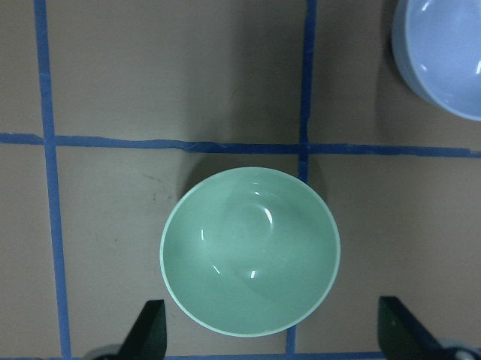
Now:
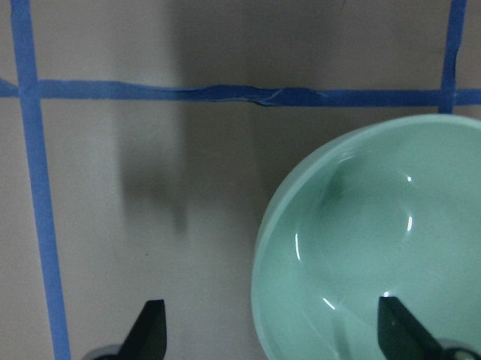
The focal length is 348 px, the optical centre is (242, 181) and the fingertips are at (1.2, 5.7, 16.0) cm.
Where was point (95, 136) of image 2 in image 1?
[87, 168]
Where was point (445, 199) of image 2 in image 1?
[295, 211]
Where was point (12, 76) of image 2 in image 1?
[40, 133]
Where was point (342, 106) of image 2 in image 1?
[234, 153]
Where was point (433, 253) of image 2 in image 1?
[284, 244]
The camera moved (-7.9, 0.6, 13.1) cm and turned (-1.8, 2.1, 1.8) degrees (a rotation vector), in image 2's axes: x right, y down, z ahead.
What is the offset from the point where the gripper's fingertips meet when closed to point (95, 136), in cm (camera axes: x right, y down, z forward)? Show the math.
Same point in image 1: (87, 168)
Lens distortion: small, but the parallax is too slight for a reliable depth
Estimated depth ≈ 19.4 cm
Right of the camera = (x - centre x) · depth / focal length = (95 - 242) · 19.4 / 348 = -8.2 cm
Down from the camera = (y - centre y) · depth / focal length = (136 - 181) · 19.4 / 348 = -2.5 cm
Offset = (right, down, depth) - fingertips = (-8.2, -2.5, 19.4) - (1.2, 5.7, 16.0) = (-9.4, -8.2, 3.4) cm
Between the fingers? no
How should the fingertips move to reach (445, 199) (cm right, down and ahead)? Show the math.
Same point in image 1: (295, 211)
Lens distortion: small
With the camera's turn undone = (295, 211) rotated by (1.8, -2.1, -1.8) degrees = (283, 198)
Shift in x = 283 - 445 = -162 px
Pixels from centre = 283 - 242 = 41 px
Depth = (focal length · move right - pixels from centre · move ahead) / shift = (348 · (-7.9) - 41 · 13.1) / (-162) = (-2749.2 - 537.1) / (-162) = -3286.3 / (-162) = 20.3 cm
Right of the camera = (x - centre x) · depth / focal length = (445 - 242) · 20.3 / 348 = 11.8 cm
Down from the camera = (y - centre y) · depth / focal length = (199 - 181) · 20.3 / 348 = 1.1 cm
Offset = (right, down, depth) - fingertips = (11.8, 1.1, 20.3) - (1.2, 5.7, 16.0) = (10.6, -4.6, 4.3) cm
Between the fingers? no
